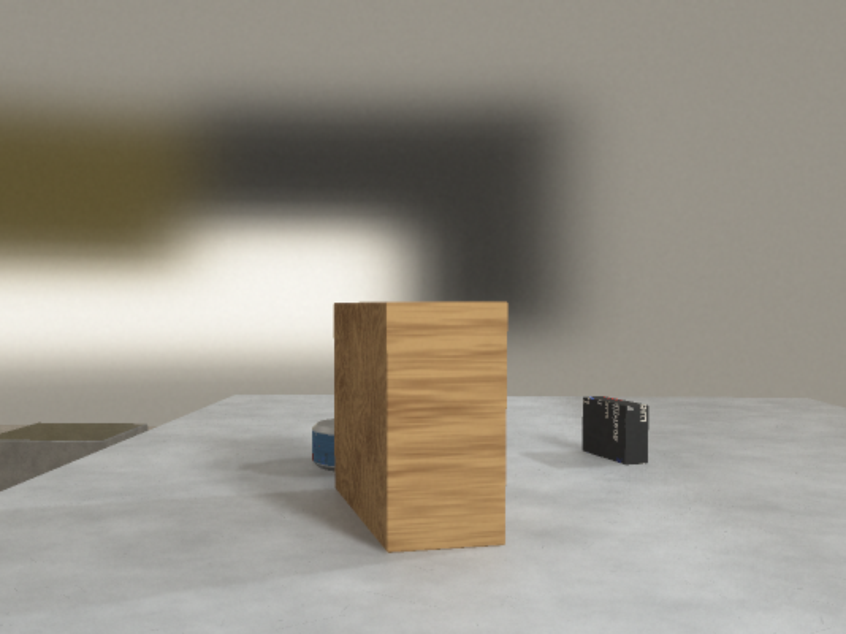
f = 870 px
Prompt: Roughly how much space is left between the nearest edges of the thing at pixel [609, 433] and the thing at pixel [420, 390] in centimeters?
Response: 18.7 cm

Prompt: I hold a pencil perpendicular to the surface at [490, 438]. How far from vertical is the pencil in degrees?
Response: 90 deg

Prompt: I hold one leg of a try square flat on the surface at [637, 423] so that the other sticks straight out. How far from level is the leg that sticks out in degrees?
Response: 0 deg

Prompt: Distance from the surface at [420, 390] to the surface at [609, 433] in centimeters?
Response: 33.5 cm

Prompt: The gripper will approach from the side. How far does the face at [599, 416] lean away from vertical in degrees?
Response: 0 deg

